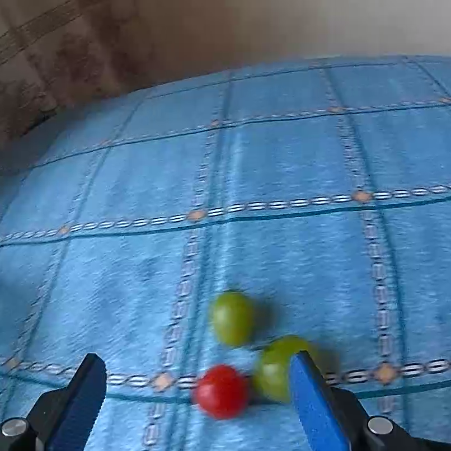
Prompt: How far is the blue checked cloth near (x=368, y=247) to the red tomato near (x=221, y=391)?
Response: 0.130 m.

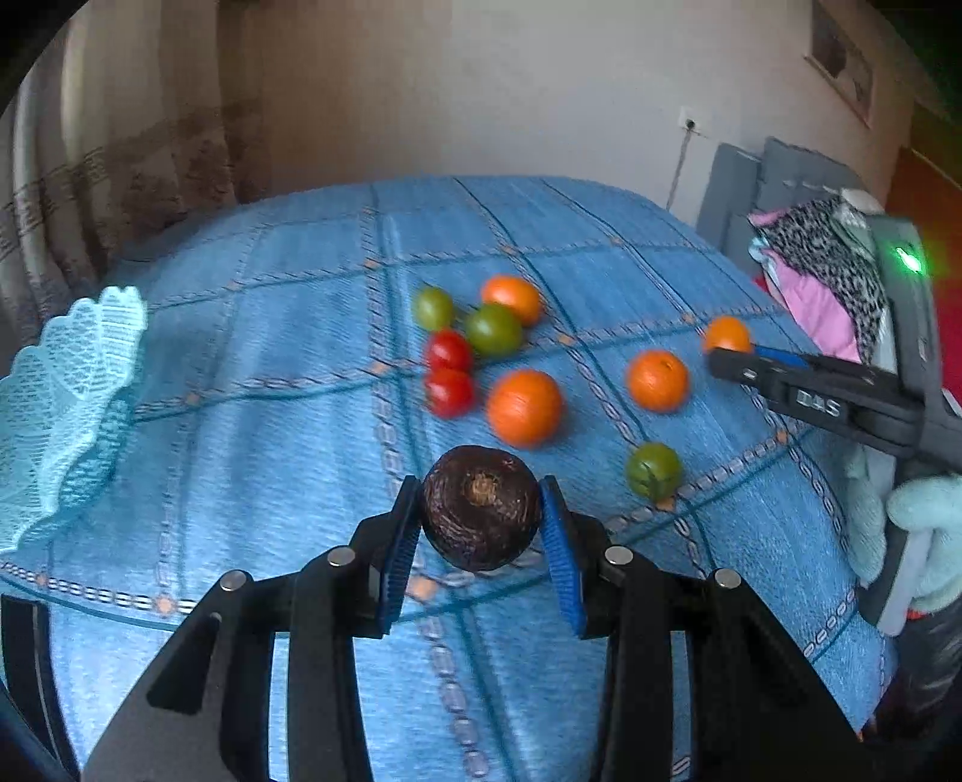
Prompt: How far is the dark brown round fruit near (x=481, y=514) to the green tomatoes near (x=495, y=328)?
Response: 0.136 m.

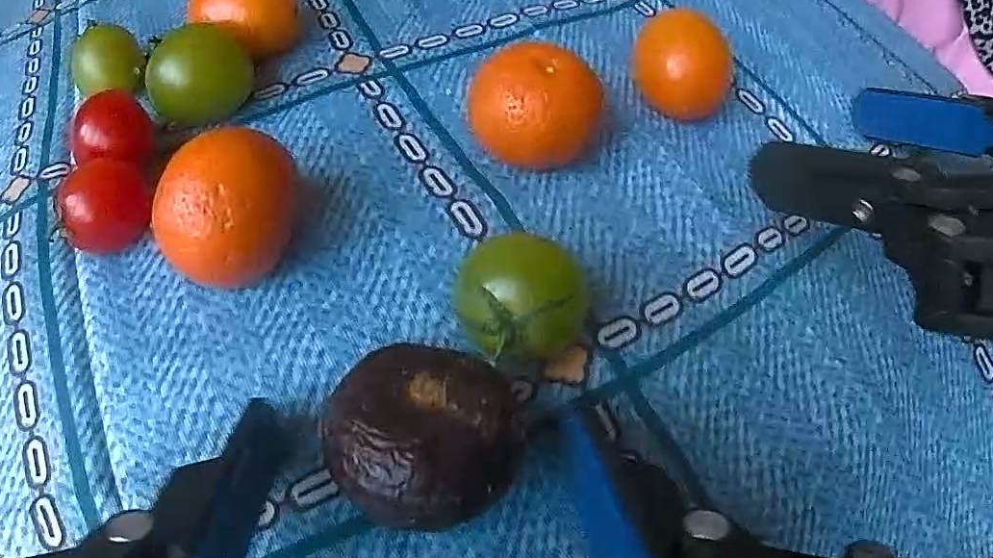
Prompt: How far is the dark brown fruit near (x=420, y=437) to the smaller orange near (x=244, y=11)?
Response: 0.154 m.

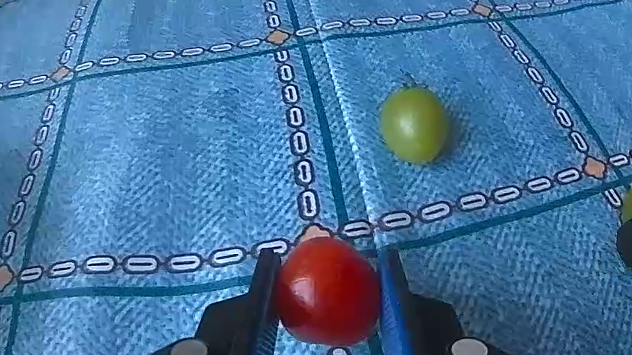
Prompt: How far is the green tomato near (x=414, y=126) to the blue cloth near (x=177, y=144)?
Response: 0.101 m.

